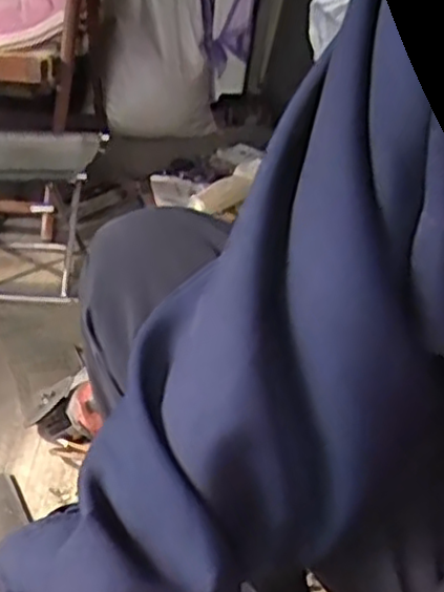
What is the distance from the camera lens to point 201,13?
1693 millimetres

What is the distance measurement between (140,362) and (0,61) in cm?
116.5

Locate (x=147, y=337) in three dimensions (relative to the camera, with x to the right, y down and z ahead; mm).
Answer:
(-41, 23, 399)

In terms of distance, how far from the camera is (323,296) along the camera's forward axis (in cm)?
32.0

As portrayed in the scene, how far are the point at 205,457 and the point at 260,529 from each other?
61 millimetres

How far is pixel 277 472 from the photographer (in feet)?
1.15

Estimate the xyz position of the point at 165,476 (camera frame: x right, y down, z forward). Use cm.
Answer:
(-2.7, 8.8, 35.1)

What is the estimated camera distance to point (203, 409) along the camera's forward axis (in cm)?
35.0

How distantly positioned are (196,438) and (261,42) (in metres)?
1.56

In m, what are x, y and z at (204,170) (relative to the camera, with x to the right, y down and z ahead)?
(-0.043, -0.244, 1.567)

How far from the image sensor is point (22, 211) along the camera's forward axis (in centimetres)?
147.8

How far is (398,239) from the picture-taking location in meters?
0.31

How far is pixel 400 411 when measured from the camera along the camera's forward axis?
0.35 metres

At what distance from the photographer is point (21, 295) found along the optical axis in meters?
1.27

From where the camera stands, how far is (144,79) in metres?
1.73
